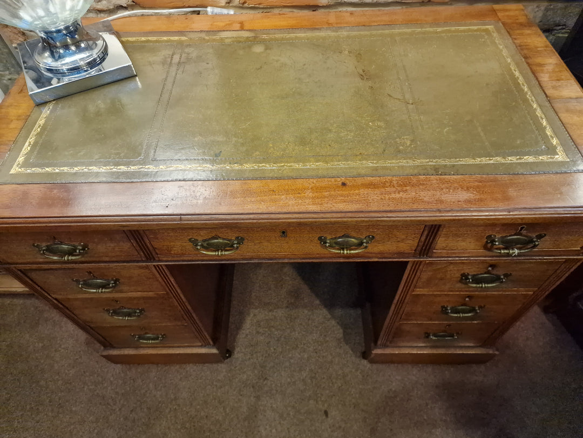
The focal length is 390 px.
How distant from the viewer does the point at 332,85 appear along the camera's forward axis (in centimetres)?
93

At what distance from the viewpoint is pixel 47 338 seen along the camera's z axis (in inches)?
59.3

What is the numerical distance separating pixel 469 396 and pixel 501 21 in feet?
3.90

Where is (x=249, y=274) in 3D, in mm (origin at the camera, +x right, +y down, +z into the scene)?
(-181, 242, 1671)

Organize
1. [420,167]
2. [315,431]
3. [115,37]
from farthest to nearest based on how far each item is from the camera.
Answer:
[315,431] > [115,37] > [420,167]

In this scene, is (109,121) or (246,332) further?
(246,332)

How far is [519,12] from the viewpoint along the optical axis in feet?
3.53

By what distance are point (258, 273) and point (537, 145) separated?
1165 millimetres

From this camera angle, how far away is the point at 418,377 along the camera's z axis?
138 centimetres

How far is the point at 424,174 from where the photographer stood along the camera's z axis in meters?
0.75

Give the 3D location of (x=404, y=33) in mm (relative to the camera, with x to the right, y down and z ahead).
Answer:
(304, -500, 1043)

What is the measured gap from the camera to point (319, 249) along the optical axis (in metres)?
0.85

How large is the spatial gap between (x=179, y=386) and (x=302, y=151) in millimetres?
1037

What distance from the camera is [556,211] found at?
700 mm

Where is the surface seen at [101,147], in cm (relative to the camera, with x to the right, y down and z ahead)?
(-40, -15, 82)

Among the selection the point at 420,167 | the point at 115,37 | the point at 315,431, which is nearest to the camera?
the point at 420,167

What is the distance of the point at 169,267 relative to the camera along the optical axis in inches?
37.5

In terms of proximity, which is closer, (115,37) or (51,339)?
(115,37)

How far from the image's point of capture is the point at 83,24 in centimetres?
108

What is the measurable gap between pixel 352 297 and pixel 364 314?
12 cm

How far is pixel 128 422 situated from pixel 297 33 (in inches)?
53.3

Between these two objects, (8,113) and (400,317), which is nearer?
(8,113)

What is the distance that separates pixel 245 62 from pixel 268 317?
967 millimetres
